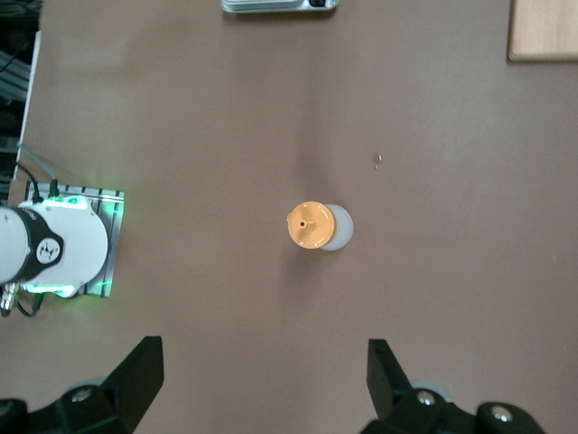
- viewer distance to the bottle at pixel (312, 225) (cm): 38.5
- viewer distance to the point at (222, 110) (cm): 60.9
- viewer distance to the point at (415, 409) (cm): 9.9
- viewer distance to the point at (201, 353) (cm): 57.8
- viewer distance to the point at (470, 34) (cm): 52.1
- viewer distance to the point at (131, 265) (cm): 62.6
